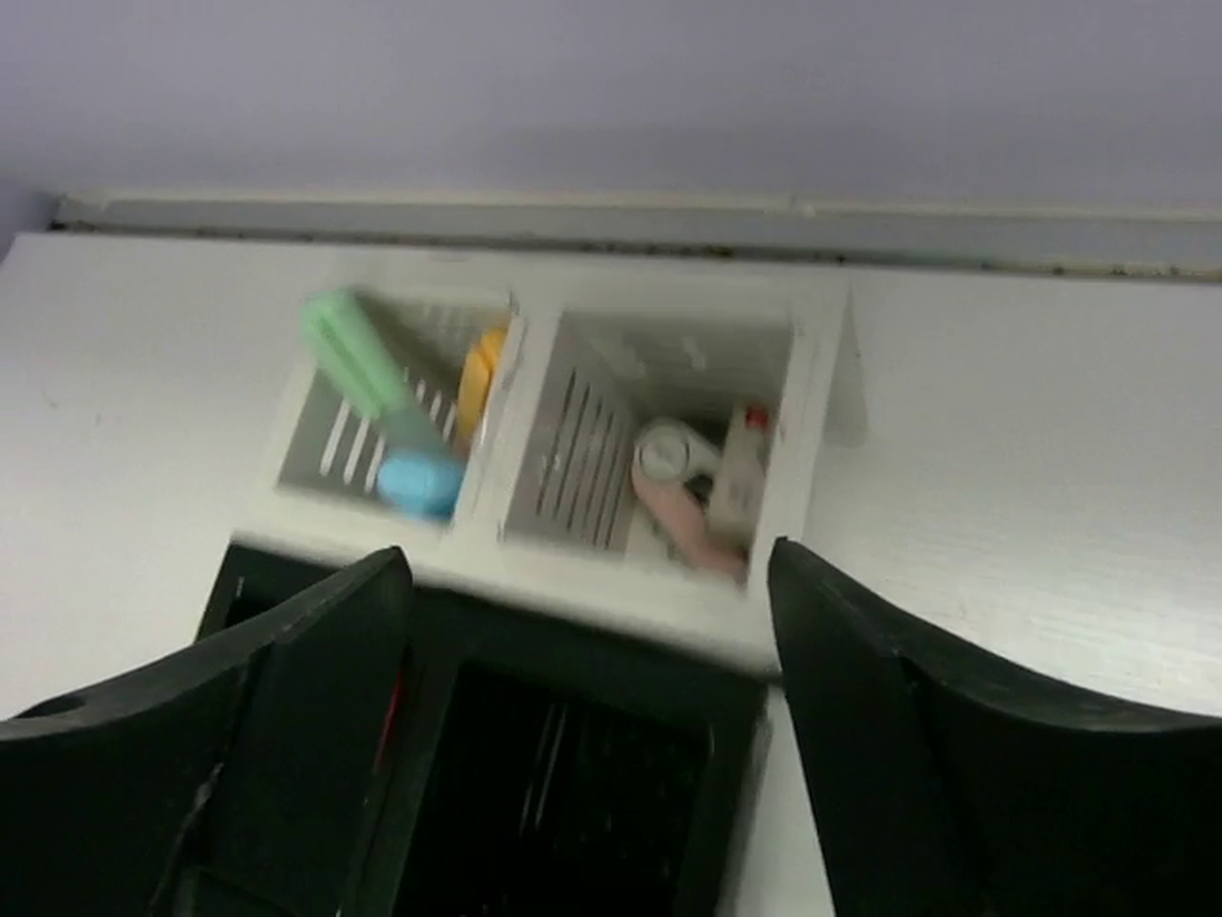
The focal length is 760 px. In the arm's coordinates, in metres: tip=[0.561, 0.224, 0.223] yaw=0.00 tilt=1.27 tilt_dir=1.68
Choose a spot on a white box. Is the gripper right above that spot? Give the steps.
White box: at (575, 583)
Where the gripper would land: (668, 611)
Offset right in the picture ≈ -0.026 m
Offset up in the picture ≈ 0.010 m
Picture right, in the arm's axes = (cos(yaw), sin(yaw)) = (cos(0.00), sin(0.00)) = (1.000, 0.000)
Picture up, in the arm's axes = (-sin(yaw), cos(yaw)) = (0.000, 1.000)
Move = offset right · picture right + offset up · picture up = -0.026 · (1.000, 0.000) + 0.010 · (0.000, 1.000) = (-0.026, 0.010) m
Goal = tip + move = (0.561, 0.224) + (-0.026, 0.010) = (0.535, 0.234) m
Length of the move = √((-0.026)² + 0.010²) = 0.028 m
Lined up (within 0.02 m)? 0.028 ≥ 0.02, so no
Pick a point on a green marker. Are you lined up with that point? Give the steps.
Green marker: at (354, 352)
Where the gripper would land: (668, 611)
Offset right in the picture ≈ -0.102 m
Offset up in the picture ≈ 0.092 m
Picture right, in the arm's axes = (cos(yaw), sin(yaw)) = (cos(0.00), sin(0.00)) = (1.000, 0.000)
Picture up, in the arm's axes = (-sin(yaw), cos(yaw)) = (0.000, 1.000)
Move = offset right · picture right + offset up · picture up = -0.102 · (1.000, 0.000) + 0.092 · (0.000, 1.000) = (-0.102, 0.092) m
Goal = tip + move = (0.561, 0.224) + (-0.102, 0.092) = (0.459, 0.316) m
Length of the move = √((-0.102)² + 0.092²) = 0.137 m
Lined up (within 0.02 m)? 0.137 ≥ 0.02, so no
